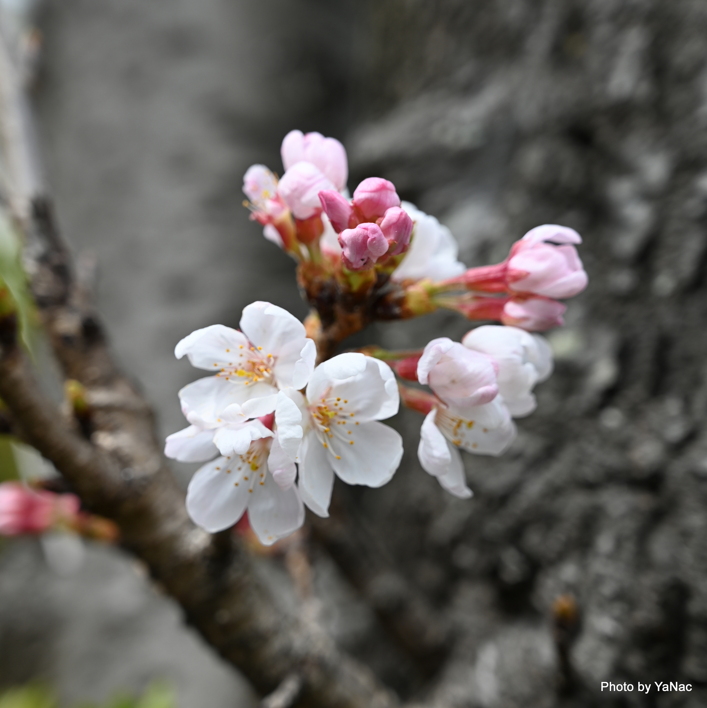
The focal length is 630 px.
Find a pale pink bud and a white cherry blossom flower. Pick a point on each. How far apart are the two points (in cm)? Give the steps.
Pale pink bud: pixel (458, 374), depth ≈ 11.5 cm
White cherry blossom flower: pixel (342, 427), depth ≈ 12.3 cm
Gap across the image ≈ 2.4 cm
Depth gap = 12.3 - 11.5 = 0.8 cm
Total distance = √(gap across the image² + depth gap²) = √(2.4² + 0.8²) = 2.5 cm
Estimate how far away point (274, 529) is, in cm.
11.7
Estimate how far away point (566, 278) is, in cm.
12.5
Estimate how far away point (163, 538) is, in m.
0.159
